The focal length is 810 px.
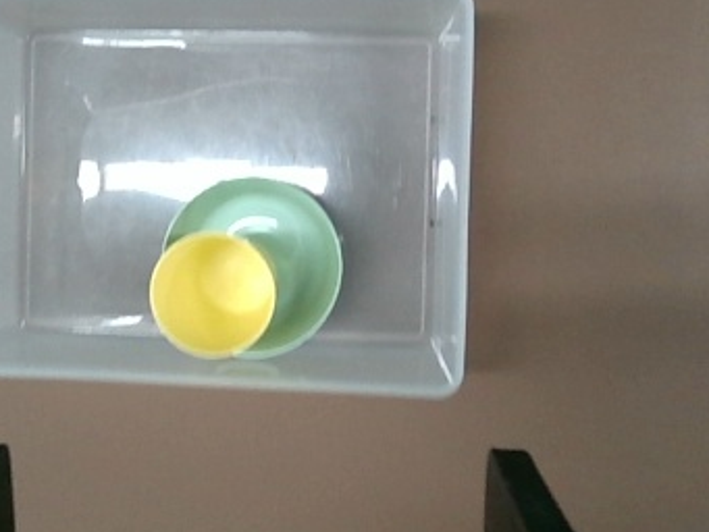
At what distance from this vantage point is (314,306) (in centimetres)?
51.9

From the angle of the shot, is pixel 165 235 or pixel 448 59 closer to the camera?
pixel 448 59

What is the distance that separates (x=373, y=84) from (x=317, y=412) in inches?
9.31

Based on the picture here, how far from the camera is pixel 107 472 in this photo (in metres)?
0.591

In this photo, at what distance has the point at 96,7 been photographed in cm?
49.9

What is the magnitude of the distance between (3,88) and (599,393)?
46.6 cm

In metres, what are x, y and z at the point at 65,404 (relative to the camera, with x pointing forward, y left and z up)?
(0.586, 0.212, -0.101)

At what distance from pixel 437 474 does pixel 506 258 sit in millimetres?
160

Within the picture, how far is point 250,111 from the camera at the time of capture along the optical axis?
0.566m

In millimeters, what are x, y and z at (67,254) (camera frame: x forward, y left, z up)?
(577, 210, 8)

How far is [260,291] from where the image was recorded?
47.3 cm

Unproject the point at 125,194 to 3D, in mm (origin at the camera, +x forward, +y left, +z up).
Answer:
(572, 166, 52)

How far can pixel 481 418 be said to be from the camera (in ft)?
1.916

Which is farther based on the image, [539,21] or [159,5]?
[539,21]

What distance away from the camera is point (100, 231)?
0.575m

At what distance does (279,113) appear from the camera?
56.6cm

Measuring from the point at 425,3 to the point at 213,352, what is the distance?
244mm

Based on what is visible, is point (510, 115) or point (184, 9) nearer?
point (184, 9)

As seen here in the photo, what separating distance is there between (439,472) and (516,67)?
290mm

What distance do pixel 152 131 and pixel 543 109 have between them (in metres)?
0.277

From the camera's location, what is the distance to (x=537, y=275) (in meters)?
0.574
